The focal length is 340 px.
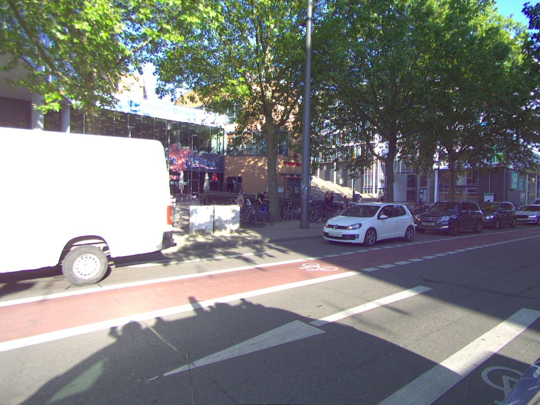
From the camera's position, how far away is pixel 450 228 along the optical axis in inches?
593

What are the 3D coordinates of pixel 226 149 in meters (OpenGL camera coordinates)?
(-6.07, 7.18, -46.61)

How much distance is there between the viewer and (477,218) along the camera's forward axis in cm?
1638

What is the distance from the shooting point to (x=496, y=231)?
1700 cm

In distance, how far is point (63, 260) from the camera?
222 inches

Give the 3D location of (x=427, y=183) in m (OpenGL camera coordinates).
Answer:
(31.37, 3.75, -66.60)

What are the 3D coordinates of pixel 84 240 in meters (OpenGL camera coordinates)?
(-3.33, -0.65, -6.05)

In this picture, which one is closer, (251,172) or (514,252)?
(514,252)

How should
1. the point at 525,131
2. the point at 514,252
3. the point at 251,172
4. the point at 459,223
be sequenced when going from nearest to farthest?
the point at 514,252 < the point at 459,223 < the point at 525,131 < the point at 251,172

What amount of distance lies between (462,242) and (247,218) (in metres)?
8.72

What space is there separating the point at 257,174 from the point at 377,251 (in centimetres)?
3601

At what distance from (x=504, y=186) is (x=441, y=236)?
155 ft

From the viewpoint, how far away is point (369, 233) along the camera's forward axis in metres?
11.1

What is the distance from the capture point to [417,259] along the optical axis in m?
8.61

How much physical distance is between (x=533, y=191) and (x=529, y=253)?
230 feet

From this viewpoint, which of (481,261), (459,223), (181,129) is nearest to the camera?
(481,261)

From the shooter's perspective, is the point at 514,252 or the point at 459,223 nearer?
the point at 514,252

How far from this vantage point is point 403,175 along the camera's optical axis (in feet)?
251

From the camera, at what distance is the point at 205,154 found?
4486cm

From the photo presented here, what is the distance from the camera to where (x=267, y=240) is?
11.8m

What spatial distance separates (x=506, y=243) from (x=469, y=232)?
4.70 meters

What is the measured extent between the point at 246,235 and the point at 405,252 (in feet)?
17.5

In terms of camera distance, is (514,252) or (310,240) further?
(310,240)
